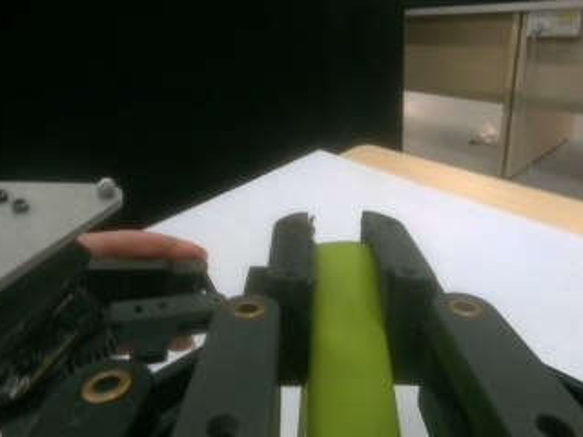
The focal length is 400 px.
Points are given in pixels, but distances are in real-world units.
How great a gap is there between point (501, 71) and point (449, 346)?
1776mm

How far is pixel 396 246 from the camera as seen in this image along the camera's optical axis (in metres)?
0.092

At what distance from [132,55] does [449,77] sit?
4.486ft

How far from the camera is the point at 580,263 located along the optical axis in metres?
0.337

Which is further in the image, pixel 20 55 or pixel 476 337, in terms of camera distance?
pixel 20 55

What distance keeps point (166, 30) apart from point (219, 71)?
165 millimetres

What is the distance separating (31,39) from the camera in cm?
77.3

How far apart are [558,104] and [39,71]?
5.335ft

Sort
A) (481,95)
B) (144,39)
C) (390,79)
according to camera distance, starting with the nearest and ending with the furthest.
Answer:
(144,39) < (390,79) < (481,95)

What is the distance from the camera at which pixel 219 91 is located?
1.067 metres

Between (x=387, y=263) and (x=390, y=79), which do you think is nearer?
(x=387, y=263)

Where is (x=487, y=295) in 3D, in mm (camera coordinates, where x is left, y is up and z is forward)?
(-163, -64, 324)

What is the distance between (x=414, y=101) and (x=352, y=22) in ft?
5.292

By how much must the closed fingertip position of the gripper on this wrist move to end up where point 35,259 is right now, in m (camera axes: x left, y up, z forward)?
(0.088, -0.006, 0.008)

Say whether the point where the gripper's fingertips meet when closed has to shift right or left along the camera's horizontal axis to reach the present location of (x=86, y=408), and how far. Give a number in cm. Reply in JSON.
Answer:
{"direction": "left", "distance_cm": 4.0}

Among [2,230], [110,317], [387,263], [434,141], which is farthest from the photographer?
[434,141]

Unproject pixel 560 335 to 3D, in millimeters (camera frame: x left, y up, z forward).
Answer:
(-195, -85, 280)

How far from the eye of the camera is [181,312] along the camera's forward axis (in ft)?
0.553

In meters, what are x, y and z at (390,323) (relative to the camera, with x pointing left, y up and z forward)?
(-0.021, -0.022, 0.082)

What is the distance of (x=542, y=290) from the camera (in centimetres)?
32.0

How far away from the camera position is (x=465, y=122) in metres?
2.302

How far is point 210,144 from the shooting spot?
3.568ft

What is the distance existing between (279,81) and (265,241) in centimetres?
86.3

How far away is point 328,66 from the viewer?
129.9cm

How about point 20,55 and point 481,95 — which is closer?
point 20,55

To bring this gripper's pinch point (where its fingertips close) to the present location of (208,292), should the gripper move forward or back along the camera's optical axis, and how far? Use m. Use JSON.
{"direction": "forward", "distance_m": 0.077}

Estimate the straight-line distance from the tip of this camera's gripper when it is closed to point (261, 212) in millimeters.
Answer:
396
